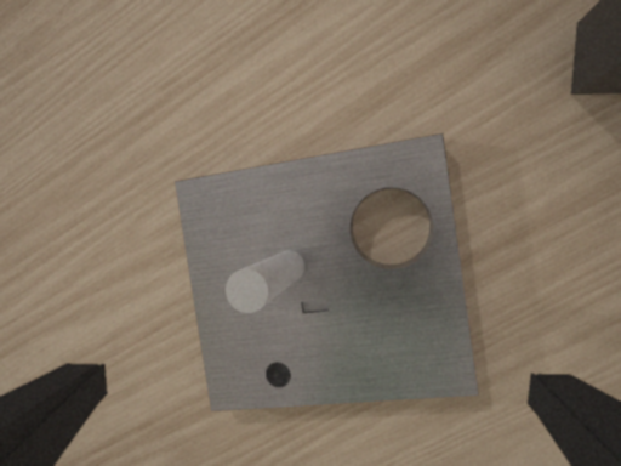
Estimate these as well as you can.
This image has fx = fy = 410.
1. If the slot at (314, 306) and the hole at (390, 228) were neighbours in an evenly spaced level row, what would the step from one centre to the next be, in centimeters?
approximately 4.7cm
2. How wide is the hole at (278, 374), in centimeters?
approximately 1.2cm
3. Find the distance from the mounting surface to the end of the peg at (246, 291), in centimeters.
approximately 5.6cm
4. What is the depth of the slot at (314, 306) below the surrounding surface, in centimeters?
approximately 0.4cm
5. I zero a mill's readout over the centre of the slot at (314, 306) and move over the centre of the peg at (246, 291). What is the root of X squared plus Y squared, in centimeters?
approximately 2.1cm
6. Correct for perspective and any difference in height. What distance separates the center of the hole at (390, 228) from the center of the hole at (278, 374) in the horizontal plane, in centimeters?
approximately 8.3cm
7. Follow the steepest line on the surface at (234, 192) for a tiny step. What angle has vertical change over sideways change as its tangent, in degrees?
approximately 0 degrees
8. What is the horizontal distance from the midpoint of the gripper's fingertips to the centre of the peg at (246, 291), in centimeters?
approximately 3.0cm
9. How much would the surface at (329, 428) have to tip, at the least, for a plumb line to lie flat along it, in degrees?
approximately 90 degrees
